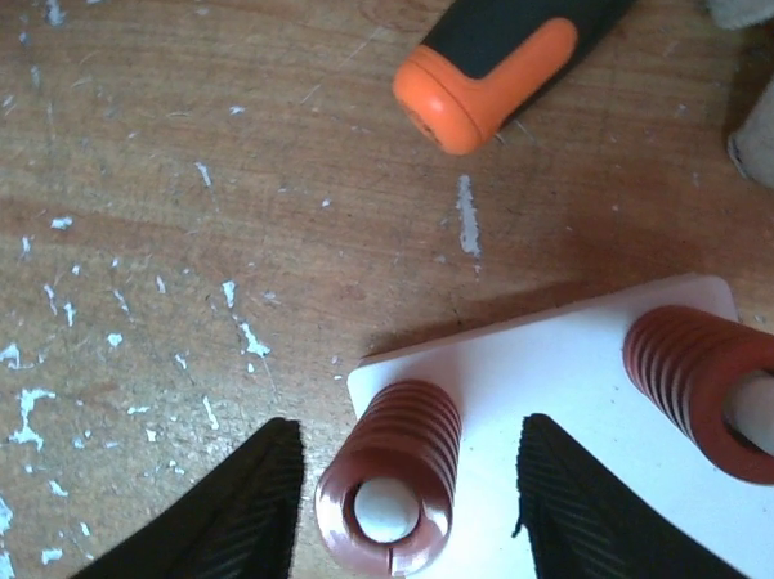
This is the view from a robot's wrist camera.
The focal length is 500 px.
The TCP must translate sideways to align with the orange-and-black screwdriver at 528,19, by 29 mm to the right.
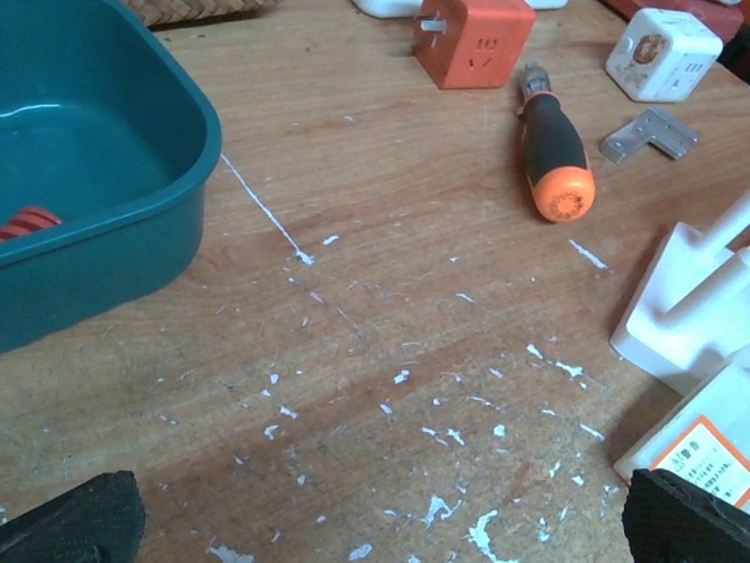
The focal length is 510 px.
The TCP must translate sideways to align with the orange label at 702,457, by 135 mm to the right.
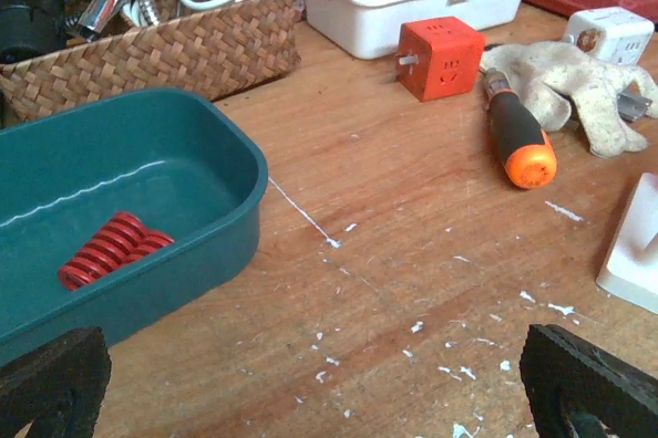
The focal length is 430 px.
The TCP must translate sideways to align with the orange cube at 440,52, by 113 mm to the right.
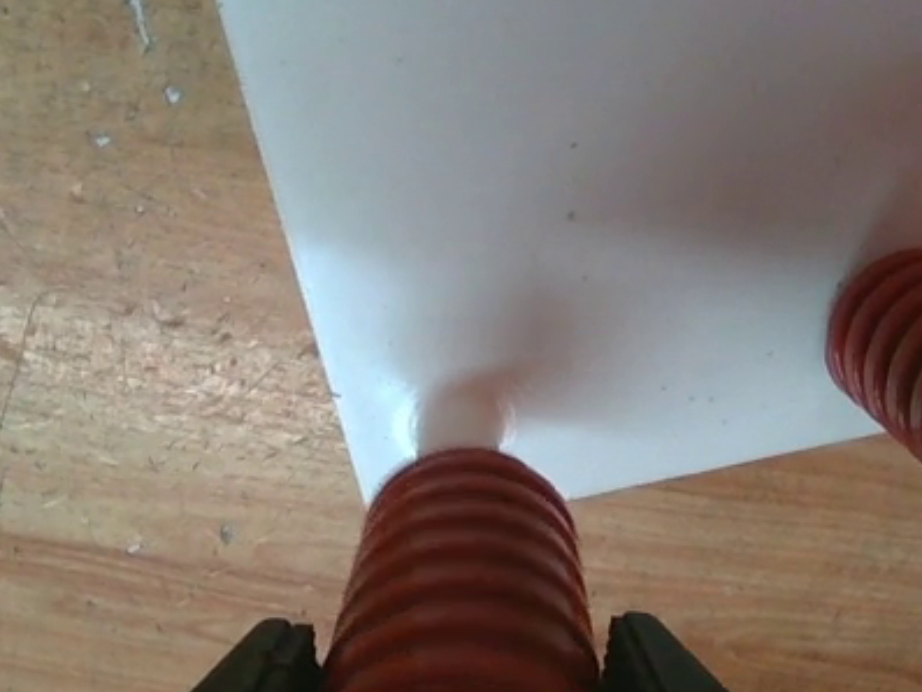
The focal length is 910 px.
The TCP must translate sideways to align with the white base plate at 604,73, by 21 mm to the right.
